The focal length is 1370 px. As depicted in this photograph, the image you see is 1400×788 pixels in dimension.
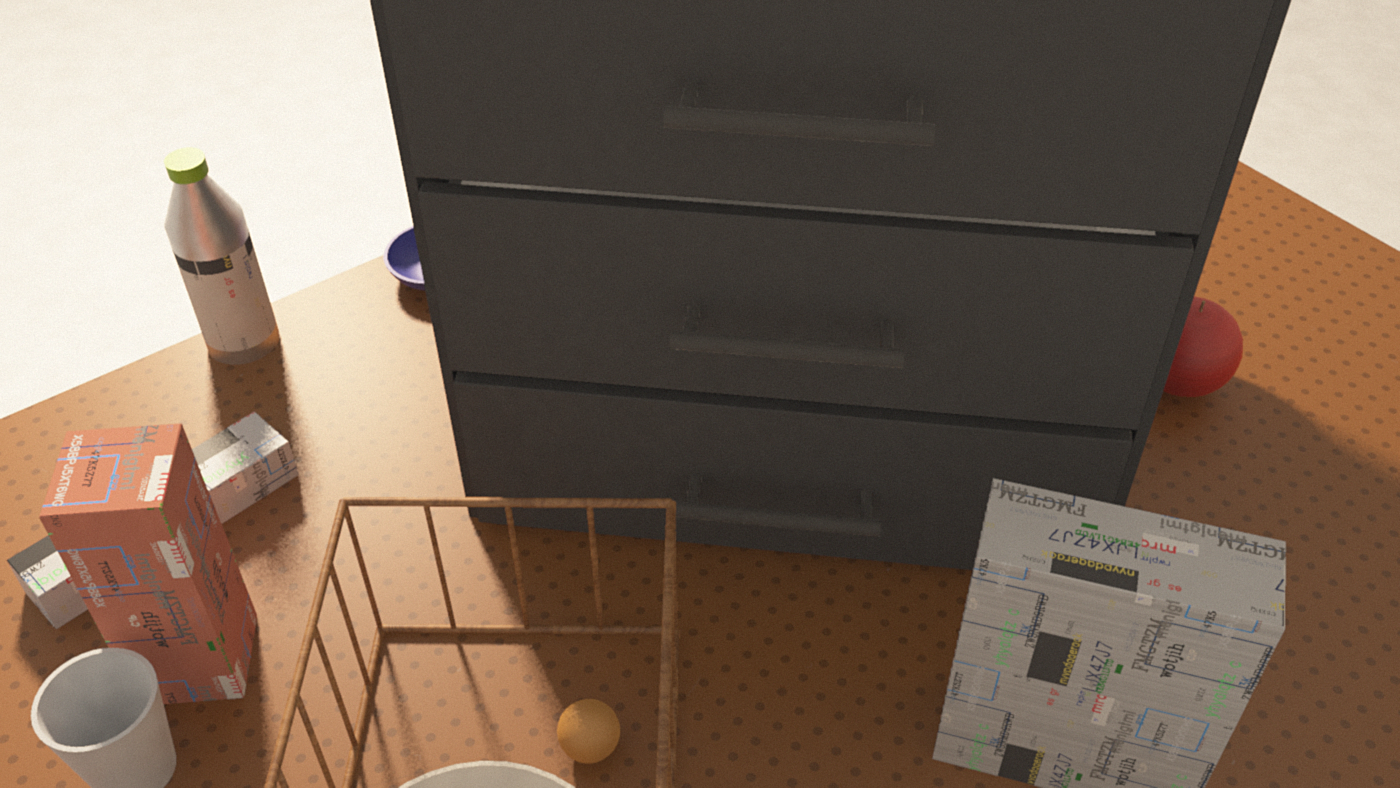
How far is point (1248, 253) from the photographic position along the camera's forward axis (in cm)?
123.7

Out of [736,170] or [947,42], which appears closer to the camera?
[947,42]

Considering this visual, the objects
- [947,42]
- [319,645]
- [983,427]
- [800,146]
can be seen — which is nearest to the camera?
[947,42]

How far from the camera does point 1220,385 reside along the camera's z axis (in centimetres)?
107.7

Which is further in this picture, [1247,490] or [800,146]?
[1247,490]

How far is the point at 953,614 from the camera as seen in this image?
957mm

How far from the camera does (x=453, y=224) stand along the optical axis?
80.9 cm

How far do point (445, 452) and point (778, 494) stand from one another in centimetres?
28.4

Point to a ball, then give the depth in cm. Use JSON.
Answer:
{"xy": [588, 731], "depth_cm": 85.1}

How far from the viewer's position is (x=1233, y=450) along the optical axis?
41.96 inches

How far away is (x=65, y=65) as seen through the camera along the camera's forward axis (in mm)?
3100

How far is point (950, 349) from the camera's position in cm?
82.8

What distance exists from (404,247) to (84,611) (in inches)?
16.66

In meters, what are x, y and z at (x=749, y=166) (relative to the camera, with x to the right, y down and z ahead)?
(0.027, -0.125, 0.753)

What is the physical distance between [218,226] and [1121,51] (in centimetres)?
69.0

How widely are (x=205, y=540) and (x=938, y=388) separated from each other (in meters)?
0.47

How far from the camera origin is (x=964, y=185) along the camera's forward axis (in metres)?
0.74

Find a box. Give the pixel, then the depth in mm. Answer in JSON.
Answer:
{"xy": [152, 557], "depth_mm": 803}

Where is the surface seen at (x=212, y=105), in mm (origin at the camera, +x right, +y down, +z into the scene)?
(-1062, -629, 2981)
